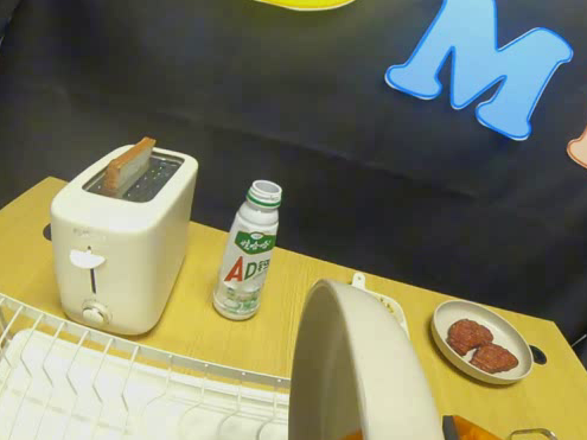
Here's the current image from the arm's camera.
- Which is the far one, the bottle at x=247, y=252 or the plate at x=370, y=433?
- It's the bottle.
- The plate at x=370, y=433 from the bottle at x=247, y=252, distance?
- The distance is about 34.2 cm.
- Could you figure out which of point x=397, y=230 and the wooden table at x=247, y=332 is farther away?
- It would be point x=397, y=230.
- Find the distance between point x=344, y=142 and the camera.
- About 73.4 cm from the camera.
